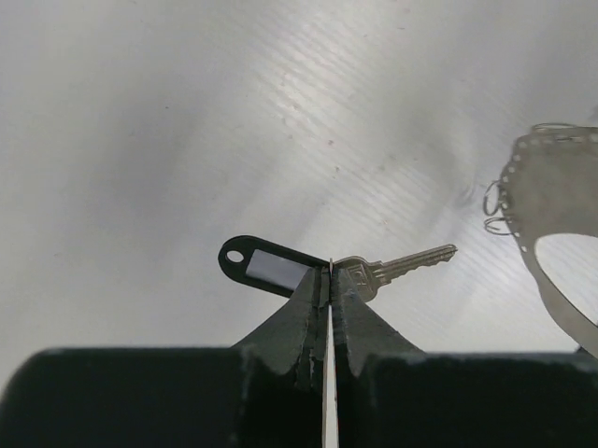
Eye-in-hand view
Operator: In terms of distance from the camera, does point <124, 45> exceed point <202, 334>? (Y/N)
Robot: N
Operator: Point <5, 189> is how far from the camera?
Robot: 0.231 m
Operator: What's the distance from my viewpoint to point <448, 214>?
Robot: 0.267 m
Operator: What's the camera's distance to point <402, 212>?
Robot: 0.263 m
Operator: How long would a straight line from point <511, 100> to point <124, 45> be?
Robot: 0.228 m
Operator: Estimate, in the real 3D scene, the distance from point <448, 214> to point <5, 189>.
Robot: 0.262 m
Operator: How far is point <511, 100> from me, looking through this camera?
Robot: 0.248 m
